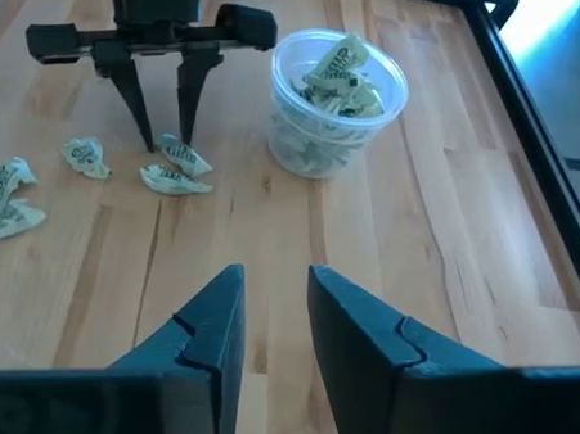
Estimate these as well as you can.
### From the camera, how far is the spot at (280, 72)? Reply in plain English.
The camera depth at the spot at (280, 72) is 0.30m.

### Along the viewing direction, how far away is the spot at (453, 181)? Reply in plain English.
The picture puts the spot at (453, 181) at a depth of 0.41m.

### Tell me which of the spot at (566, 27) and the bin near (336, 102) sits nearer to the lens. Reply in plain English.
Between the bin near (336, 102) and the spot at (566, 27), the nearer to the camera turns out to be the bin near (336, 102).

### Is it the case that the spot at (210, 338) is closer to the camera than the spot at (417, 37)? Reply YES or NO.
YES

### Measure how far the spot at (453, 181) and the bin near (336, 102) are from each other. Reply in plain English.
The distance from the spot at (453, 181) to the bin near (336, 102) is 0.17m.

